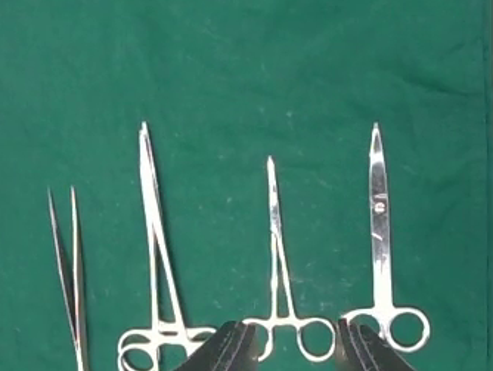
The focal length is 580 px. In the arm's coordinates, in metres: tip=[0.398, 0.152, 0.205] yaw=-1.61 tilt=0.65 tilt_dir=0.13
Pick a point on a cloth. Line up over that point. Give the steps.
Cloth: at (9, 37)
Where the gripper would land: (332, 209)
Offset right in the image ≈ -0.191 m
Offset up in the image ≈ 0.098 m
Image right, in the arm's axes = (cos(yaw), sin(yaw)) = (cos(-1.61), sin(-1.61)) = (-0.039, -0.999)
Image up, in the arm's axes = (-sin(yaw), cos(yaw)) = (0.999, -0.039)
Move = offset right × image right + offset up × image up = -0.191 × (-0.039, -0.999) + 0.098 × (0.999, -0.039) = (0.105, 0.187) m
Goal = tip + move = (0.398, 0.152) + (0.105, 0.187) = (0.503, 0.339) m
Length of the move = √(0.105² + 0.187²) = 0.214 m
Lined up to begin with (within 0.02 m)? 0.214 ≥ 0.02, so no
